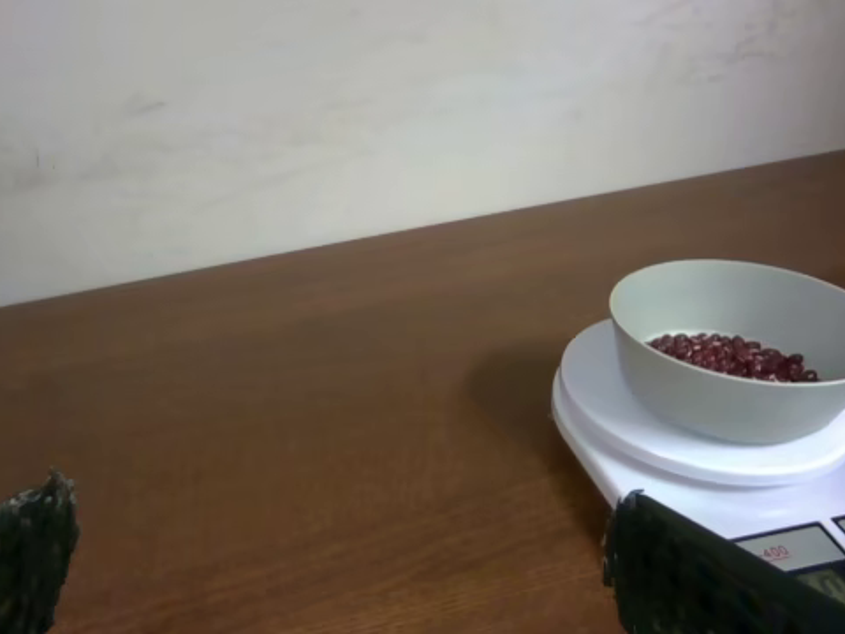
Q1. How long is a straight line from the fingertips to the bowl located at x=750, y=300?
A. 18.6 cm
B. 103.4 cm
C. 32.9 cm
D. 58.3 cm
A1. C. 32.9 cm

Q2. Please say if the scale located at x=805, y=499 is on the left or right of the tool.
A. left
B. right
A2. B. right

